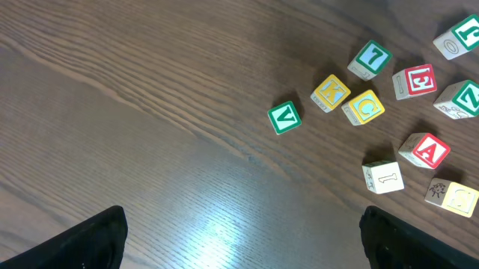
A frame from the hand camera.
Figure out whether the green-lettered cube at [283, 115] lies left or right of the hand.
right

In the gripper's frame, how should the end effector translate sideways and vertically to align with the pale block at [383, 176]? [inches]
right by 6.2 in and down by 3.4 in

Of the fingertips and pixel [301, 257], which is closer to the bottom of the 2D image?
pixel [301, 257]

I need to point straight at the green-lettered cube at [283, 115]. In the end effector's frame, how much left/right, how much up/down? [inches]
right by 1.9 in and down by 1.2 in

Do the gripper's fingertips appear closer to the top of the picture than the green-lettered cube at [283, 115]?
no

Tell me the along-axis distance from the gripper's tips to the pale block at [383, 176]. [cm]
approx. 14.7 cm

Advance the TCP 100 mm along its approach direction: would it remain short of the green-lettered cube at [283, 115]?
yes

